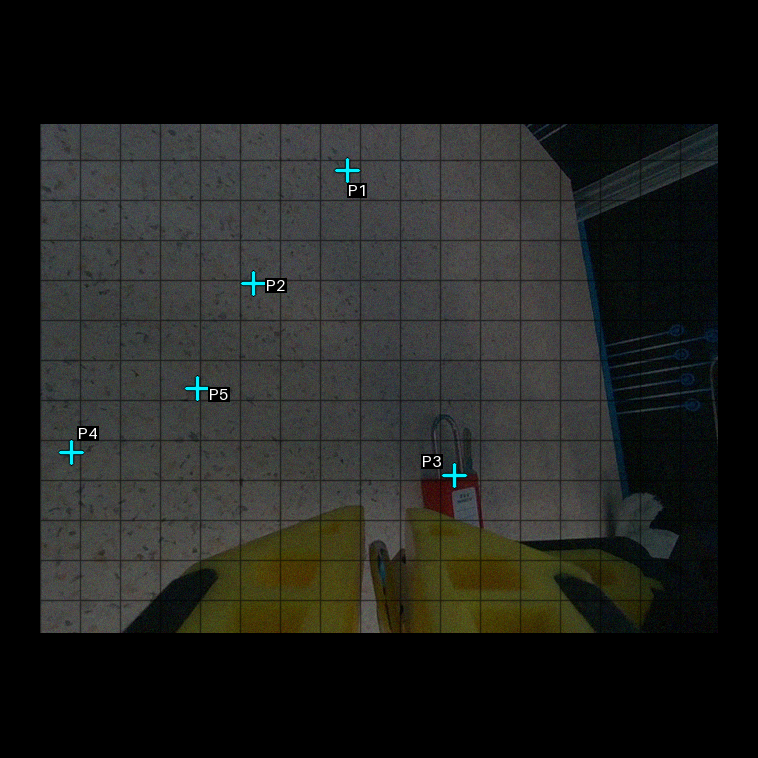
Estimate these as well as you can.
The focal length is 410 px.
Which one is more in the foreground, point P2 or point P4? point P4
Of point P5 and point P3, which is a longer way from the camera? point P3
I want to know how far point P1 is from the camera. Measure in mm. around 279 mm
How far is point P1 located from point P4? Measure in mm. around 231 mm
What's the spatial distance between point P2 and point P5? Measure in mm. around 63 mm
